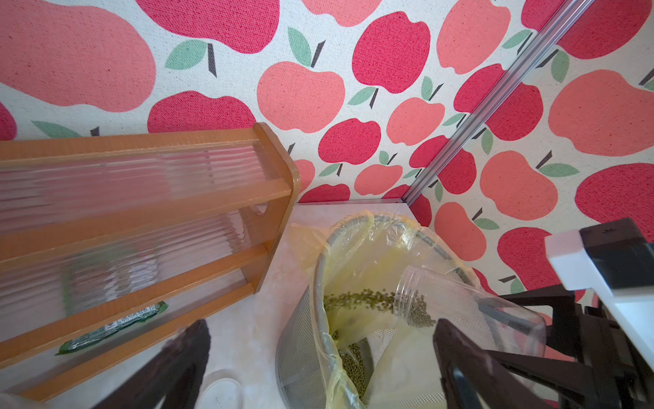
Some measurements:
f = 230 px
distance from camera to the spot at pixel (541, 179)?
56.5 centimetres.
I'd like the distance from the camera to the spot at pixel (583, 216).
50.5 centimetres.
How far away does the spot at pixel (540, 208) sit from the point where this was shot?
56.7 centimetres.
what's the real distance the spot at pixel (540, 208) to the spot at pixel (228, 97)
75.2 centimetres.
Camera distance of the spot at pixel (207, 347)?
9.4 centimetres.
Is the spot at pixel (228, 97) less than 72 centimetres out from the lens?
Yes.
